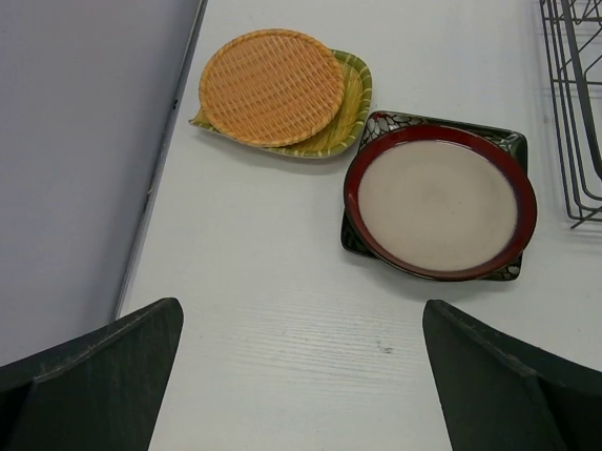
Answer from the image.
- Along the approach direction, how far is the red-rimmed cream plate at (441, 202) past the fingertips in mm? Reply in plain English.
- The red-rimmed cream plate at (441, 202): 251 mm.
- Exercise: find the lateral displacement from the fingertips to the yellow-green plate at (338, 136). I need it in mm. Reply in plain English.
- About 29 mm to the right.
- Along the direction of approach, how far does the orange woven plate at (273, 83) lie ahead of the tips in mm? Reply in plain English.
- About 415 mm along the axis.
- Which way is the orange woven plate at (273, 83) from the fingertips, left or right, and how far in mm? Reply in plain English.
- Should be 52 mm to the left.
- Q: lateral offset of the red-rimmed cream plate at (441, 202) from the end effector's fingertips. I need it in mm. Reply in plain English.
- 140 mm to the right, more or less.
- Along the direction of approach, how far does the yellow-green plate at (338, 136) lie ahead of the tips in mm? Reply in plain English.
- It's 343 mm.
